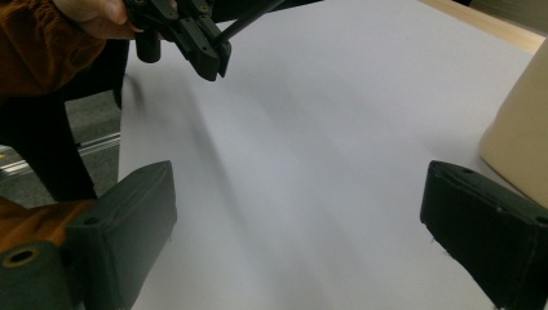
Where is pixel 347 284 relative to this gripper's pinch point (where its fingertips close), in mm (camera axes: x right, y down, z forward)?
(39, 79, 71)

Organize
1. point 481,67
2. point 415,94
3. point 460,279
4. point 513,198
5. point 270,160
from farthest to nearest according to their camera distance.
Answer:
point 481,67
point 415,94
point 270,160
point 460,279
point 513,198

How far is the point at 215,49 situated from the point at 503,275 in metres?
0.18

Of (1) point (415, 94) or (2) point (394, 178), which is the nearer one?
(2) point (394, 178)

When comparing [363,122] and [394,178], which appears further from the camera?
[363,122]

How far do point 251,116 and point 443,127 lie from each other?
0.641ft

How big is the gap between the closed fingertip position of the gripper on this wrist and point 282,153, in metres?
0.16

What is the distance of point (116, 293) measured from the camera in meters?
0.06

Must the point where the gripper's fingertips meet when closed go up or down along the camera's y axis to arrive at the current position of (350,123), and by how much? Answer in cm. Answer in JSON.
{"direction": "up", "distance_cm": 3.8}

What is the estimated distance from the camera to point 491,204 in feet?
0.22

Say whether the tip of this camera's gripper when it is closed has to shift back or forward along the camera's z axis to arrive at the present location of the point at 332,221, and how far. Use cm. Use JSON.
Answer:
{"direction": "forward", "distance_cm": 10.3}

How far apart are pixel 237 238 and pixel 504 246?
174 millimetres

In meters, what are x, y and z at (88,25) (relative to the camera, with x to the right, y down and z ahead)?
(-0.174, -0.121, 0.261)

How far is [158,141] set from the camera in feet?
0.96

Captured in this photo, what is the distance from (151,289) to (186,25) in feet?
0.60

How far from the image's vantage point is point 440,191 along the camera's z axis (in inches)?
3.30

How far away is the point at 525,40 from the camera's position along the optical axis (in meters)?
0.41

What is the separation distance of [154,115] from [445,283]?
1.036 ft

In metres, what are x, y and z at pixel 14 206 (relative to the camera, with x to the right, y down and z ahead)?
(-0.333, 0.067, 0.358)

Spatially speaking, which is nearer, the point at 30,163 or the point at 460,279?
the point at 460,279

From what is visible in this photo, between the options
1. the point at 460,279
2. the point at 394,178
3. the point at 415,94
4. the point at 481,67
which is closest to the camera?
the point at 460,279

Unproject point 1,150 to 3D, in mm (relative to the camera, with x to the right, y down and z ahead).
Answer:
(-1278, -16, 1312)

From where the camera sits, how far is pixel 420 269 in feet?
0.61

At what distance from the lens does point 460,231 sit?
7.7 cm

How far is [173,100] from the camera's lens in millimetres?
342

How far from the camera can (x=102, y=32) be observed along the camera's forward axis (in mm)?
267
